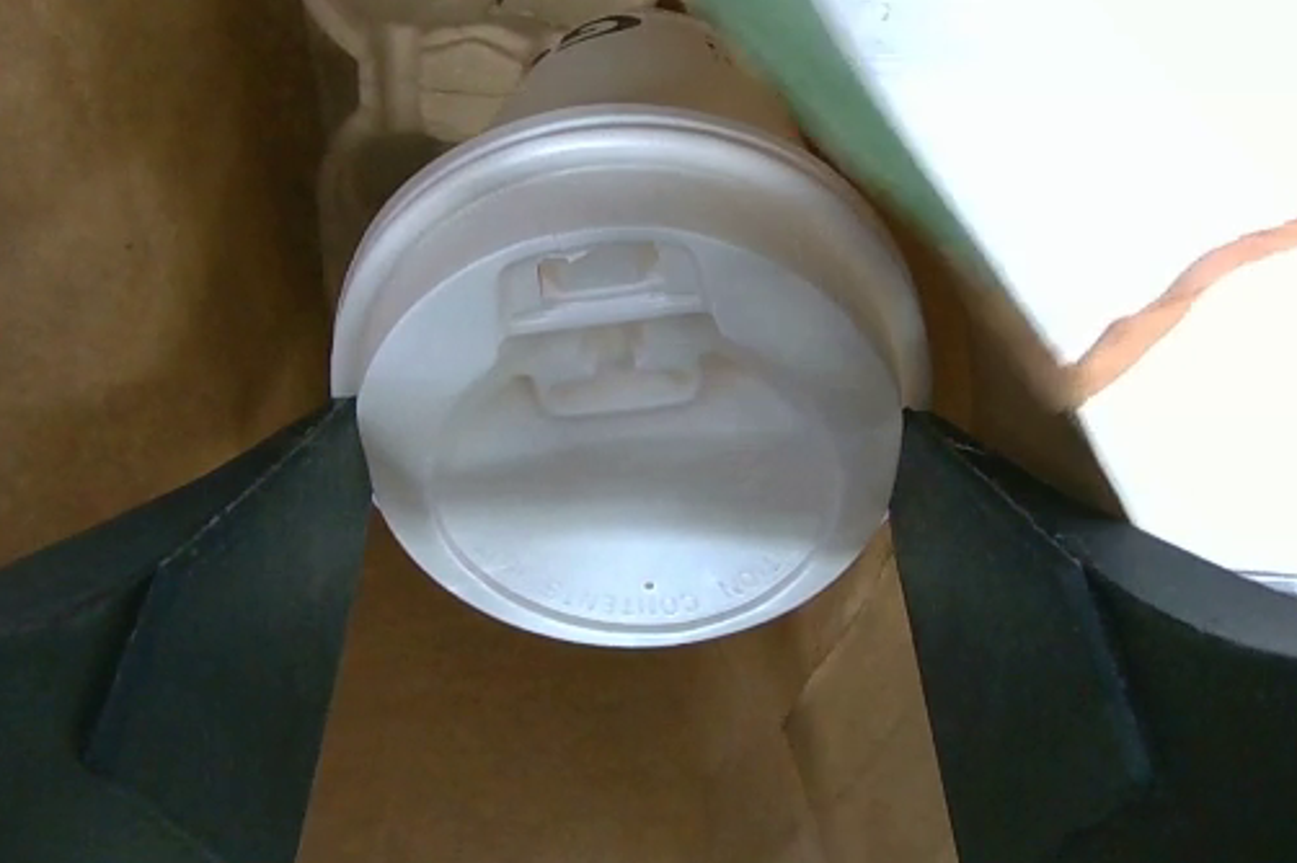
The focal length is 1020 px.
How about the lid, does it exceed 4 centimetres across? True or false? Answer: true
